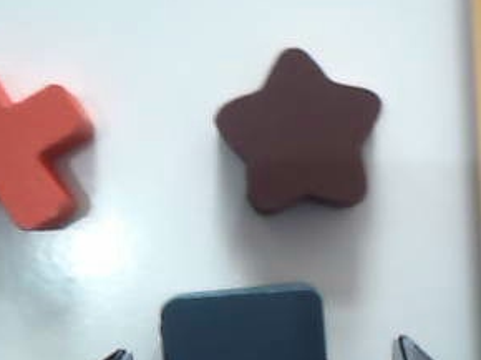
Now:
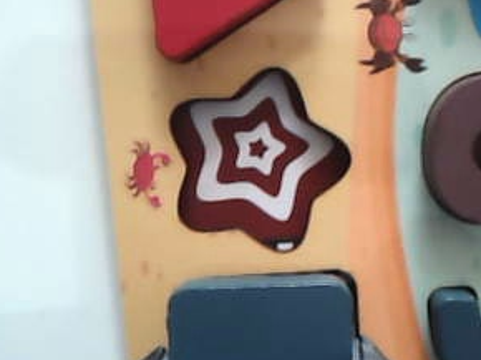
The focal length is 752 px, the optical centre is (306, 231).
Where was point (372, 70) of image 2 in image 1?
out of view
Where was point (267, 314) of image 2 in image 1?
out of view
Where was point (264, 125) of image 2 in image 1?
out of view
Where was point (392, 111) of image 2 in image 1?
out of view
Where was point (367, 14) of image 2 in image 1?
out of view
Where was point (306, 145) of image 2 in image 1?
out of view
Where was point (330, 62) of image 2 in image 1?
out of view
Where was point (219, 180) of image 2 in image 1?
out of view
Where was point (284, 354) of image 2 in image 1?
out of view
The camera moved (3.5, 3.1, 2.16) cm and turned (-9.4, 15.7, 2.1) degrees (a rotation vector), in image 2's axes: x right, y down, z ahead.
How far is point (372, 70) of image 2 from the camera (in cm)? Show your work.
Match in image 1: out of view, so can't triangulate
Depth ≈ 14.8 cm
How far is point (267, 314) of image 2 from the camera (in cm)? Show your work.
Match in image 1: out of view, so can't triangulate
Depth ≈ 11.6 cm
